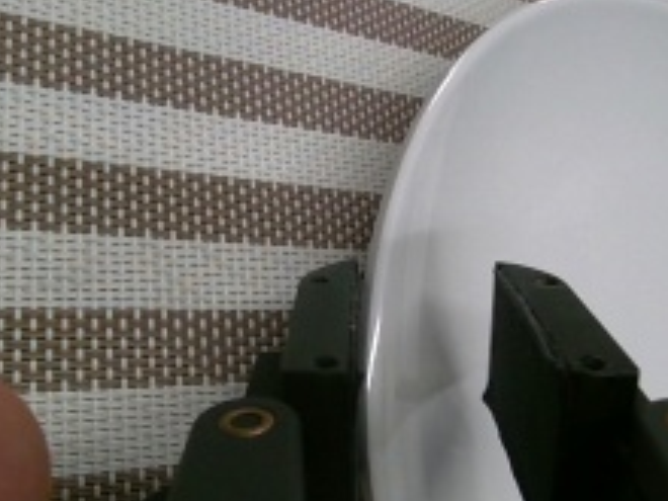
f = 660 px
Which is closer: the spot at pixel column 308, row 296, the spot at pixel column 302, row 16?
spot at pixel column 308, row 296

Which is closer: the spot at pixel column 144, row 393, the spot at pixel column 645, row 469?
spot at pixel column 645, row 469

Which is closer: the spot at pixel column 332, row 332, the spot at pixel column 253, row 229?
spot at pixel column 332, row 332

Could you work out the distance between the spot at pixel column 308, row 296 and the spot at pixel column 645, row 469? Use cm. Leave out the unit.
4.5

Based on this photo, what's the distance between the spot at pixel column 277, row 204 and the spot at pixel column 144, row 393? Use cm. Leave out the unit.
3.9

How far off is the spot at pixel column 253, row 229 from the spot at pixel column 302, row 16? Use cm. Leave out the unit.
4.6

please estimate depth for the spot at pixel column 277, row 204
Use cm. Leave out the unit.
11.5

